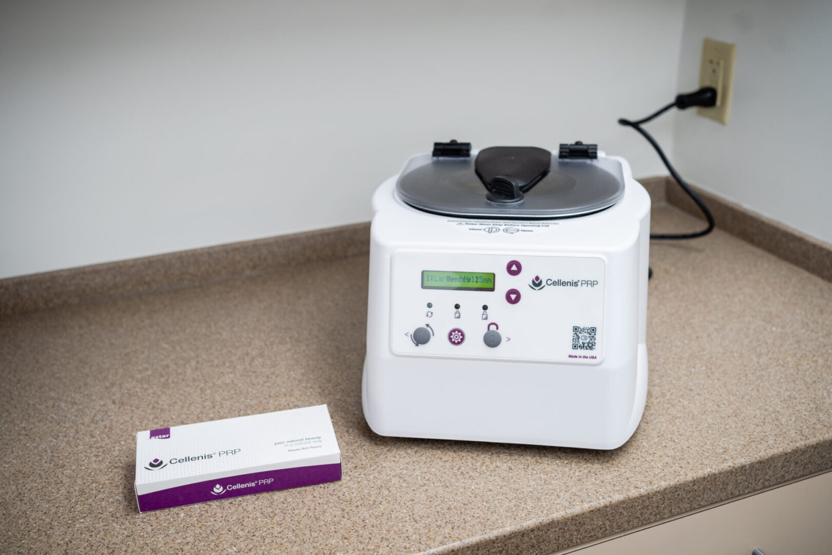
- The gray transparent lid at pixel 534,204 is how far from the camera? I need it in m. Just the number.
= 1.0
- how far between the control panel at pixel 498,307 and the product box at pixel 235,458
I need it in m. Just the number.
= 0.3
- Check which of the outlet cover plate at pixel 717,76 and the white plastic housing at pixel 527,327 is farther from the camera.
= outlet cover plate
- i need the depth for the product box at pixel 235,458
I need it in m. Just the number.
= 1.0
- What is the depth value of the control panel at pixel 498,307? I need it in m. Just the number.
= 1.0
- Estimate depth: the spot at pixel 56,245. I need it in m. Just the number.
= 1.4
- Compute the depth of the spot at pixel 23,188 in camera coordinates. I need it in m. Just the number.
= 1.3
- Calculate the distance from the gray transparent lid at pixel 534,204 to the outlet cover plate at pixel 717,76. I need it in m. Just the number.
= 0.6
